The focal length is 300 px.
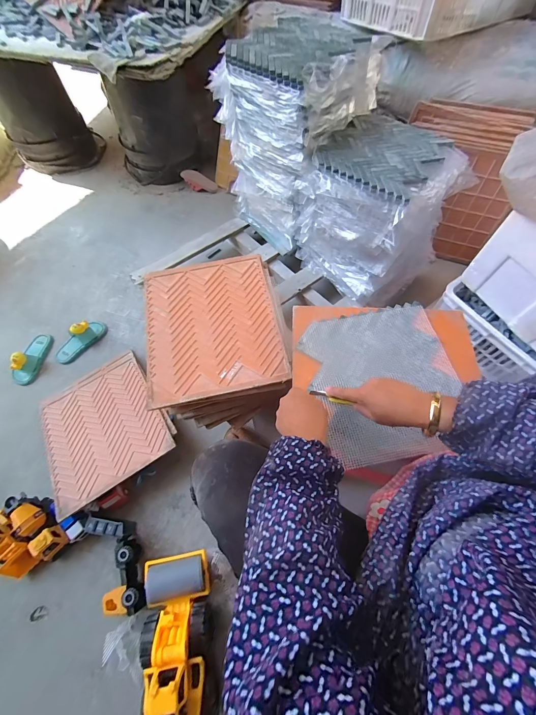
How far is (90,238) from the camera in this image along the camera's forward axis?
3.536 ft

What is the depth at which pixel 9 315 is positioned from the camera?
2.956ft

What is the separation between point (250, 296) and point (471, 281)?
0.52 meters

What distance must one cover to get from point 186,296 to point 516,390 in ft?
2.02

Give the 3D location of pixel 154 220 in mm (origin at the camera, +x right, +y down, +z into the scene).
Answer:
(-434, -524, 1132)

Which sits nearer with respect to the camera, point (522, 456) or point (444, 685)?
point (444, 685)

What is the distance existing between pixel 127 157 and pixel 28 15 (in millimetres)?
382

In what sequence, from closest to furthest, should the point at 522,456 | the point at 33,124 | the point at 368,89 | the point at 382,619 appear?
the point at 382,619 → the point at 522,456 → the point at 368,89 → the point at 33,124

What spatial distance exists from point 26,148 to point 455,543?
1.67m

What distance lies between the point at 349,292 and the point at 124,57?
82.2cm

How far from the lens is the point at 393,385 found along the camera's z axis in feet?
1.37

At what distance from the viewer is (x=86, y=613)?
579 mm

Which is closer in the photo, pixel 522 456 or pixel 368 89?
pixel 522 456

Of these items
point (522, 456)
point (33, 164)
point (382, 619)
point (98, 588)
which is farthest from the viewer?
point (33, 164)

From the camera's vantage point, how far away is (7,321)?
0.89m

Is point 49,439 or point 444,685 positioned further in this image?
point 49,439

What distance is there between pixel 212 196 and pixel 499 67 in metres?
0.98

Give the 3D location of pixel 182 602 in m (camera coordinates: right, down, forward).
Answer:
(-0.168, 0.482, 0.580)

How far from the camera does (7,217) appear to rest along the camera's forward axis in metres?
1.10

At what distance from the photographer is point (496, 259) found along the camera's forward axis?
61.4 cm

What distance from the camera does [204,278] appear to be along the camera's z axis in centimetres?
70.9

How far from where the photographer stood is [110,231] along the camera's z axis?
3.602 ft

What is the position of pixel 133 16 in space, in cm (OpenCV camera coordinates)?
(-36.2, -91.8, 79.5)
